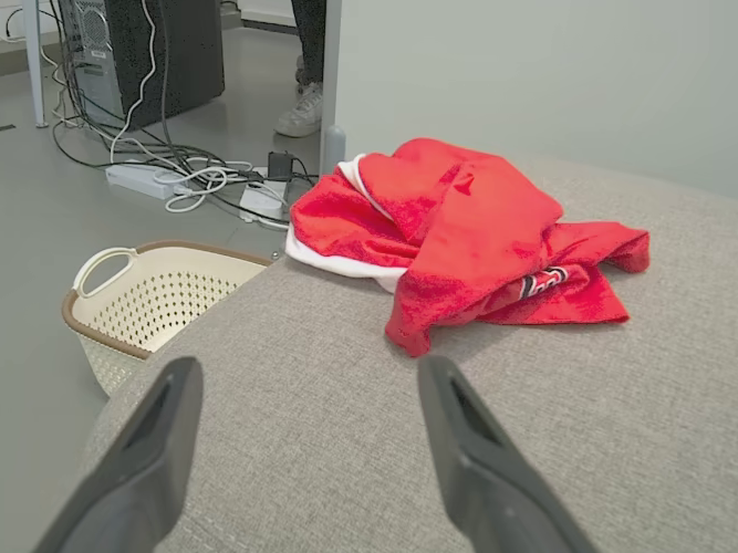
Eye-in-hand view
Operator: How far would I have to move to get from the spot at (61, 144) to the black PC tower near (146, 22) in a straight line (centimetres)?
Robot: 42.1 centimetres
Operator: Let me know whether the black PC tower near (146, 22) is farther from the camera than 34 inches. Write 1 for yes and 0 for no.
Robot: 1
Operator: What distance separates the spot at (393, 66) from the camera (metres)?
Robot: 0.875 metres
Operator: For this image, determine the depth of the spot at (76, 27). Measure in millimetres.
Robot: 1492 millimetres
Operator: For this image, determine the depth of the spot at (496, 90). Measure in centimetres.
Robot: 80.9 centimetres
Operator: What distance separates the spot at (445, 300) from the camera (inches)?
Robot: 9.6 inches
